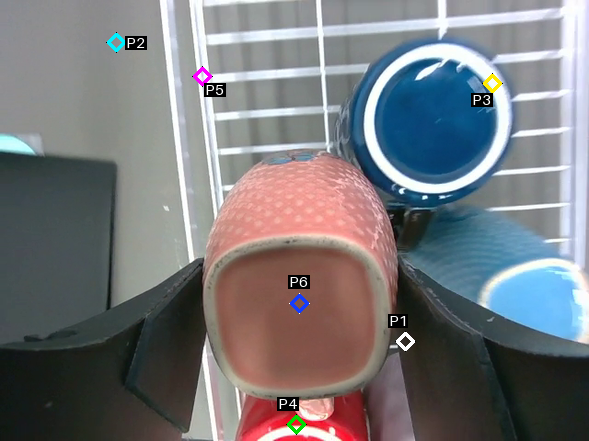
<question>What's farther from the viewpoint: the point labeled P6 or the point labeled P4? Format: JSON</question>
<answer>{"answer": "point labeled P4"}</answer>
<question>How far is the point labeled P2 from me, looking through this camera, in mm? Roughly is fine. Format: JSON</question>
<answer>{"answer_mm": 300}</answer>
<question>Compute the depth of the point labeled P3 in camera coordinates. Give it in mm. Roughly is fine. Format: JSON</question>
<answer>{"answer_mm": 171}</answer>
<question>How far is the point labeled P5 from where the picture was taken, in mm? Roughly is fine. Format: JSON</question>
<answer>{"answer_mm": 301}</answer>
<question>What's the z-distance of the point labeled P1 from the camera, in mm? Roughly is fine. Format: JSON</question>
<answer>{"answer_mm": 122}</answer>
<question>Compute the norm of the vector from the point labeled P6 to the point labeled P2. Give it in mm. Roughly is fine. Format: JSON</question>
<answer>{"answer_mm": 305}</answer>
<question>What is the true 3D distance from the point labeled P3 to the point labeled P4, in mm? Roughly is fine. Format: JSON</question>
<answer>{"answer_mm": 206}</answer>
